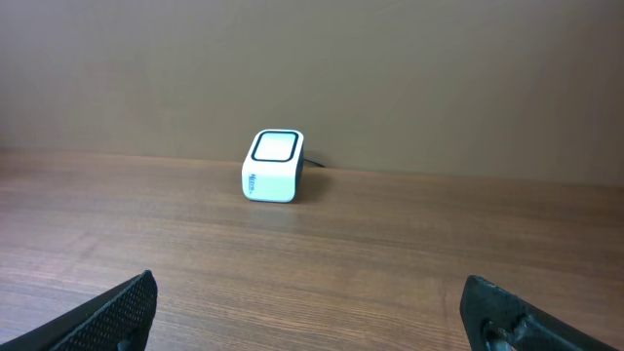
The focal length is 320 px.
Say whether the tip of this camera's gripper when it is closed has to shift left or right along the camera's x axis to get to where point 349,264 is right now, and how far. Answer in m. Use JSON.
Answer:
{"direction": "right", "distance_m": 0.049}

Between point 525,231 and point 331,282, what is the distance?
286 millimetres

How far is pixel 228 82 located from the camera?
611 mm

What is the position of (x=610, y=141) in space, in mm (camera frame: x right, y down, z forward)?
(499, -54, 519)

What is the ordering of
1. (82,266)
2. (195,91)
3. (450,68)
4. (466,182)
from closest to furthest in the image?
1. (82,266)
2. (450,68)
3. (466,182)
4. (195,91)

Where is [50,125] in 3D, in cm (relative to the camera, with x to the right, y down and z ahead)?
(-62.1, -11.8, 75.1)

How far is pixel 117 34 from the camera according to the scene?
616 millimetres

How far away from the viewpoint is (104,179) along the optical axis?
0.619m

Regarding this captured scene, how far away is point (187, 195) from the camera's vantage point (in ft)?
1.807

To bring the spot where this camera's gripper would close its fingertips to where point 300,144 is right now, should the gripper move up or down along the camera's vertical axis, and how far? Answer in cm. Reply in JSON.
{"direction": "up", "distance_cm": 8.5}

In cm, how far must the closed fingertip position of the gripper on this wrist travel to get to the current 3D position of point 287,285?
27.3

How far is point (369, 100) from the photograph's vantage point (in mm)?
572

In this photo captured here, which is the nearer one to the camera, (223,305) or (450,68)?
(223,305)

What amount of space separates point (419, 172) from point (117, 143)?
0.674 m

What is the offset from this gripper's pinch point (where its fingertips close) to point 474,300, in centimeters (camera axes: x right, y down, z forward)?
(4.6, 0.0, -0.7)

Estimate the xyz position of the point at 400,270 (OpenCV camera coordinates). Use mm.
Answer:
(106, 113, 369)

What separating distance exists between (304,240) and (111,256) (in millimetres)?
250

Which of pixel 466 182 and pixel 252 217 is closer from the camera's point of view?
pixel 252 217

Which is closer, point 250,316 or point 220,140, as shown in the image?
point 250,316

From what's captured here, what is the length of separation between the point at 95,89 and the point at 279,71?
0.422 metres

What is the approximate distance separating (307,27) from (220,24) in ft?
0.525

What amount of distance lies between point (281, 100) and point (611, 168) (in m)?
0.589

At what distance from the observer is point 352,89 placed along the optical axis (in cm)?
56.8

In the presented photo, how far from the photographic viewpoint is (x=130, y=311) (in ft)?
0.265

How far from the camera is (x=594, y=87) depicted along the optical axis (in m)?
0.490

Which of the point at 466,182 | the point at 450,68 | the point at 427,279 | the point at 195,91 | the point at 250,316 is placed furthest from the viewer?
the point at 195,91

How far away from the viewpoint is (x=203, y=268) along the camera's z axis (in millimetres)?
381
